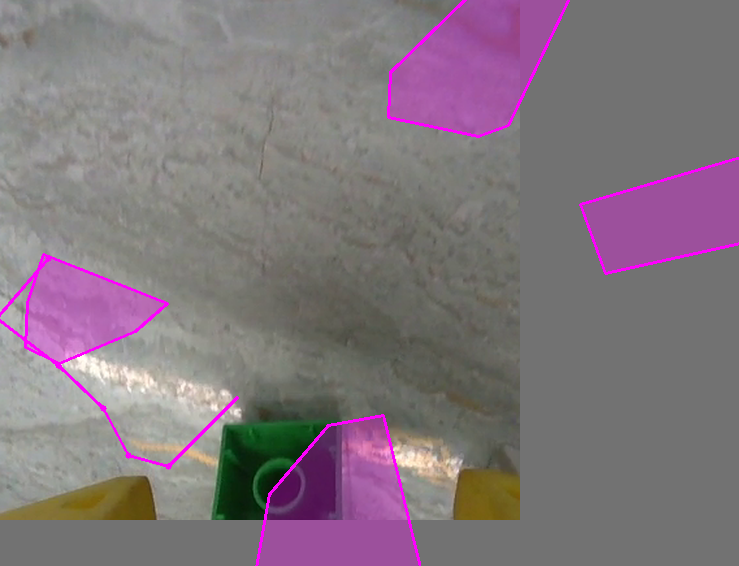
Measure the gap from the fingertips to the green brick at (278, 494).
0.045 m
